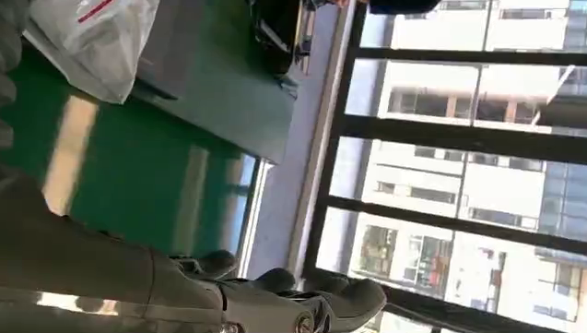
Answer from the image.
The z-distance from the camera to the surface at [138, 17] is 36.8 cm.
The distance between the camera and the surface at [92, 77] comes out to 35.3 cm.
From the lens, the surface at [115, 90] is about 36.9 cm away.
